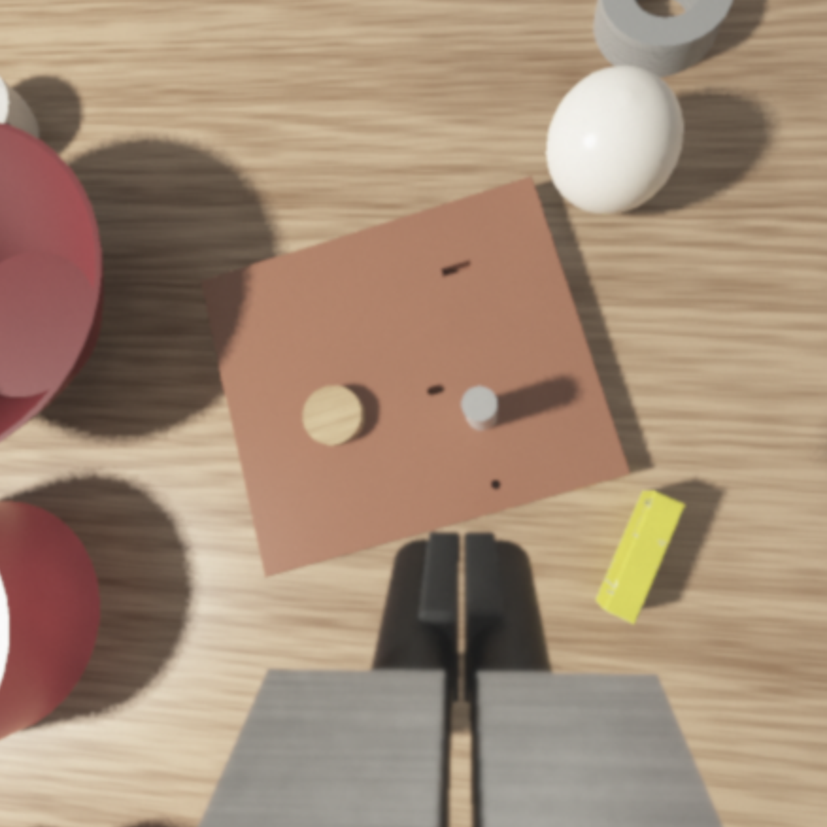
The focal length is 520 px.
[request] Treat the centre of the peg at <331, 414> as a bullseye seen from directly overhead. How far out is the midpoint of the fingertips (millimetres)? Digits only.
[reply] 86
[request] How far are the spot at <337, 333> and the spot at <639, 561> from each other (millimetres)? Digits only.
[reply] 168
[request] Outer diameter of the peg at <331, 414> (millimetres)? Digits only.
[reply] 27
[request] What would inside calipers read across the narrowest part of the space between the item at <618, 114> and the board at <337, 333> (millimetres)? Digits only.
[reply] 9
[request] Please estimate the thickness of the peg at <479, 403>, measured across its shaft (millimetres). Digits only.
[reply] 14
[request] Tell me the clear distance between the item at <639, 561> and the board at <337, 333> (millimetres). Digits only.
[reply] 10
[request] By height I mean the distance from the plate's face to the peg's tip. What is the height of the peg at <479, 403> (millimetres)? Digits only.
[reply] 31
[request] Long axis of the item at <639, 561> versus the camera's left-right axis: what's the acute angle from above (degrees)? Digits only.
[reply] 64
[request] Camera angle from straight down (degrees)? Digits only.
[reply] 13
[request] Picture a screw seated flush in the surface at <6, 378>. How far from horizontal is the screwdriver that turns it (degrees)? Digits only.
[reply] 90
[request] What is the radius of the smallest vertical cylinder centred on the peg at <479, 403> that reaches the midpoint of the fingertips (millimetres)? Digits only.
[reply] 52
